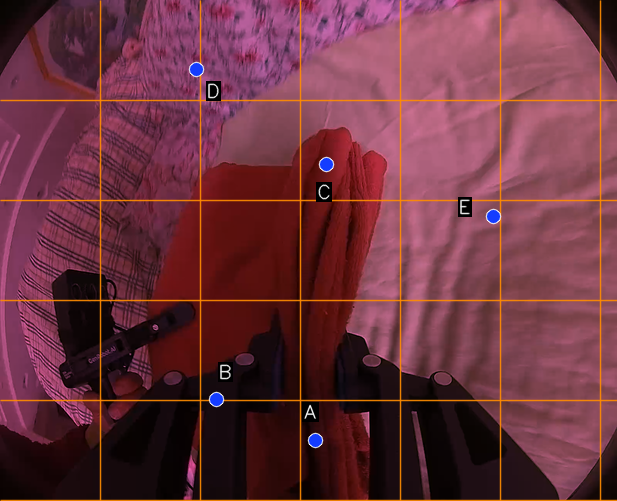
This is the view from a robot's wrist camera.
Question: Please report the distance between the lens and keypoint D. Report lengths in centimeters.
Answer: 32.5 cm.

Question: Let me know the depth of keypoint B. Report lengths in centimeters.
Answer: 5.9 cm.

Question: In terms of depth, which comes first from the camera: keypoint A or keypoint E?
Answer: Keypoint A.

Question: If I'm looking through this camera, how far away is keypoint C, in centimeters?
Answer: 12.9 cm.

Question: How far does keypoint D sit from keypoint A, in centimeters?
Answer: 55.5 cm.

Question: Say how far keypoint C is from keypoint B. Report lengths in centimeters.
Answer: 12.5 cm.

